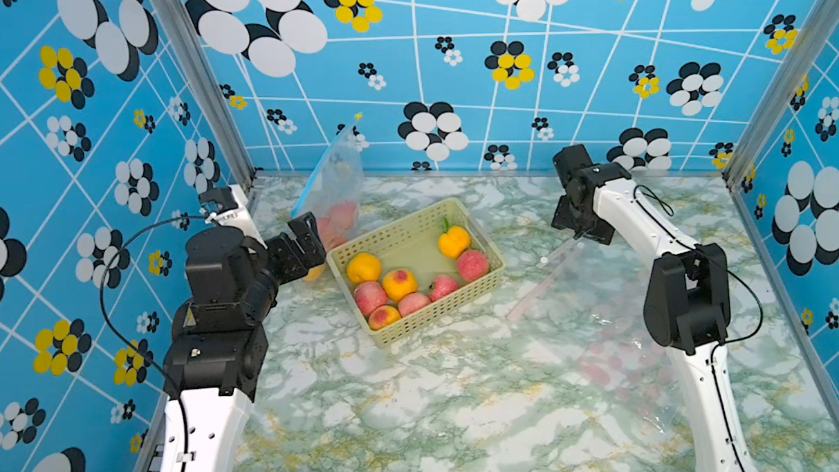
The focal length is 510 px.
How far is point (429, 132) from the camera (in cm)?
119.0
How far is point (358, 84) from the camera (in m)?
1.08
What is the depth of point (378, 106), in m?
1.12
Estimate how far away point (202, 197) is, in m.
0.60
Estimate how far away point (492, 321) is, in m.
0.99
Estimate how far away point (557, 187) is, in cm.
120.2
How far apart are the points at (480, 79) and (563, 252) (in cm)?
40.7
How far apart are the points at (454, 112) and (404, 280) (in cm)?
40.6
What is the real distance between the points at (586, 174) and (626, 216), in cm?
10.8
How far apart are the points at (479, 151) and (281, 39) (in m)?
0.50
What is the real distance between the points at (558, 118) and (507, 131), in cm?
12.0
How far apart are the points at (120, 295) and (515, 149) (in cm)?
84.6
